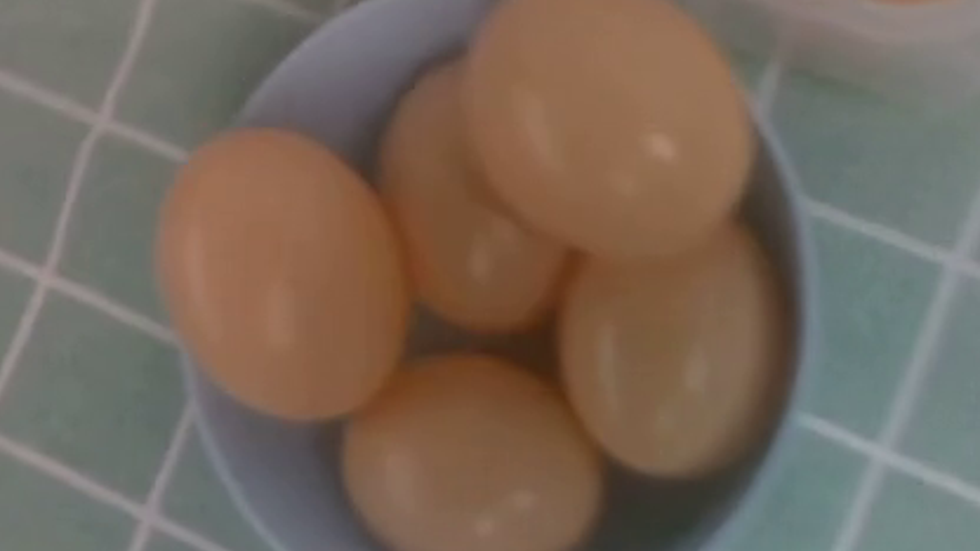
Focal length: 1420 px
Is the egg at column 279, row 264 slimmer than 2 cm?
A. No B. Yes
A
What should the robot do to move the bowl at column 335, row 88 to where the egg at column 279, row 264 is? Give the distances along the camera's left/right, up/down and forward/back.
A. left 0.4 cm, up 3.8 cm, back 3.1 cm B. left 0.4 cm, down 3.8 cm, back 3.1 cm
B
